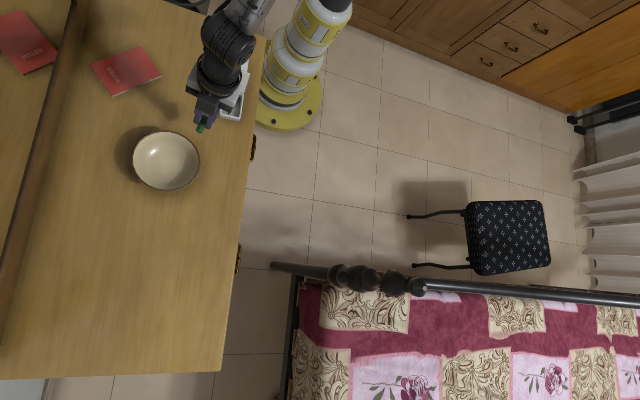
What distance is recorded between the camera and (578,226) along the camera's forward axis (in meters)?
2.27

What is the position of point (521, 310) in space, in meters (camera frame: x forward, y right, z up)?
(1.147, 0.717, -0.393)

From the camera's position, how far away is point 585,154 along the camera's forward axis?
2428 millimetres

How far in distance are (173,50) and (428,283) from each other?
2.652 ft

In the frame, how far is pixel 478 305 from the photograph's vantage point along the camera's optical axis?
3.517 ft

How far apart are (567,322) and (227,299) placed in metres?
1.30

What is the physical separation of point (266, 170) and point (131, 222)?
80.0 centimetres

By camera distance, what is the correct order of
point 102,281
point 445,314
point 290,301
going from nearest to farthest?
point 102,281 → point 445,314 → point 290,301

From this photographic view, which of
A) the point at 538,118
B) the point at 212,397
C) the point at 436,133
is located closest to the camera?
the point at 212,397

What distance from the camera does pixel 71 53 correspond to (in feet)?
2.04

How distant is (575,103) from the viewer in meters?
2.24

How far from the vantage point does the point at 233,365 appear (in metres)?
1.25

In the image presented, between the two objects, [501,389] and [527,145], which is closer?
[501,389]

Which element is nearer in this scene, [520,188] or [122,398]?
[122,398]

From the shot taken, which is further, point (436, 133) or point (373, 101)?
point (436, 133)

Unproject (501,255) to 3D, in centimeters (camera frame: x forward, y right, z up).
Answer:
(128.5, 72.4, -22.1)

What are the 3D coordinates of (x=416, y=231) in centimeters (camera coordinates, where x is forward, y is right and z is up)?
(169.5, 50.8, -16.6)

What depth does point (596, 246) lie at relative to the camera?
2170 millimetres

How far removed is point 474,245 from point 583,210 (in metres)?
1.65

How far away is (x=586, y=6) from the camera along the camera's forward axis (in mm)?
1467

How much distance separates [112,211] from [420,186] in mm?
1470

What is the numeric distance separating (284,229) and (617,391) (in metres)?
1.50

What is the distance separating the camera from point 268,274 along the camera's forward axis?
1.35 meters
